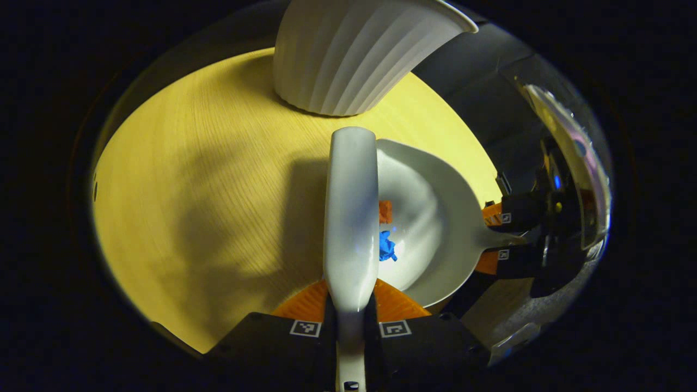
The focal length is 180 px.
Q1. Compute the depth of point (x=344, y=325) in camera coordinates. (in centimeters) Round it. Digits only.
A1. 8

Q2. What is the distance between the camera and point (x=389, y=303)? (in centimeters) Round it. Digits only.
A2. 9

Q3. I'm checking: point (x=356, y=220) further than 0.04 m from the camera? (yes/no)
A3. yes

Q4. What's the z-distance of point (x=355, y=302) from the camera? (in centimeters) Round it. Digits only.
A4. 8

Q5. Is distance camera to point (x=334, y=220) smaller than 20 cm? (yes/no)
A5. yes

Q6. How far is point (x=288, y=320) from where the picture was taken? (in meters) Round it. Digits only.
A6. 0.06

